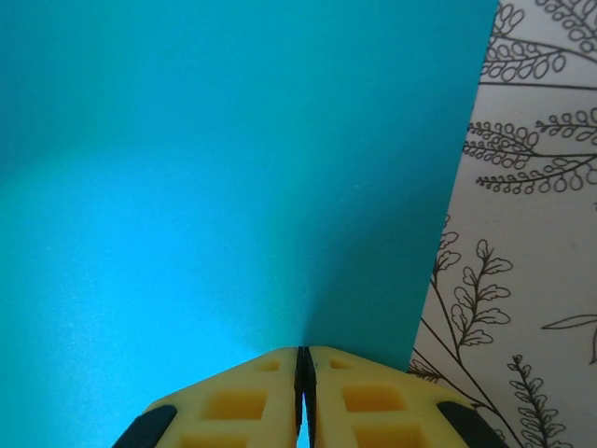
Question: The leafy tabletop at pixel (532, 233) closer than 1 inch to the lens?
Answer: No

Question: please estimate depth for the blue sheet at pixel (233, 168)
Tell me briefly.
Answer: Roughly 3.3 inches.

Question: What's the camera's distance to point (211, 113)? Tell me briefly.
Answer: 3.2 inches, roughly.

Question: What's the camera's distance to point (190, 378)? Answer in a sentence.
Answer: It's roughly 4.1 inches from the lens.

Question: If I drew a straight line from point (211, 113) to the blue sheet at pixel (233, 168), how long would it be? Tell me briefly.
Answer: Estimated: 0.5 inches.

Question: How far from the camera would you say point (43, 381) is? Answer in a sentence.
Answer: It's roughly 5.1 inches from the lens.

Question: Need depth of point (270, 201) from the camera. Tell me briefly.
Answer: Close to 3.3 inches.

